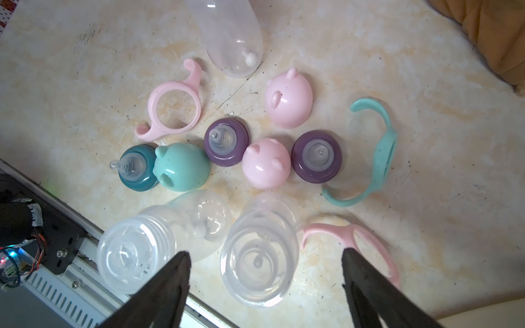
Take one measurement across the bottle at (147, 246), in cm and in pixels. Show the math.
True size ~ 15.3 cm
Opposite edges: (99, 271), (227, 207)
Apparent size = sqrt((227 - 99)**2 + (271 - 207)**2) = 143 px
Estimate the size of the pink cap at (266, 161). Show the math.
True size ~ 6.1 cm
Opposite edges: (266, 138), (266, 189)
Apparent size = 189 - 138 = 51 px
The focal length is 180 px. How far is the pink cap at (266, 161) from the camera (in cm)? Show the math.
Depth = focal length * true size / apparent size = 180 * 6.1 / 51 = 21.5 cm
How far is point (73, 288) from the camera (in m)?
0.280
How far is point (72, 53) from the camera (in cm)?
33.6
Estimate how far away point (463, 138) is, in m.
0.242
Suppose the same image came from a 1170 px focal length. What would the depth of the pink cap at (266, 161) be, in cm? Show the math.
Depth = focal length * true size / apparent size = 1170 * 6.1 / 51 = 139.9 cm
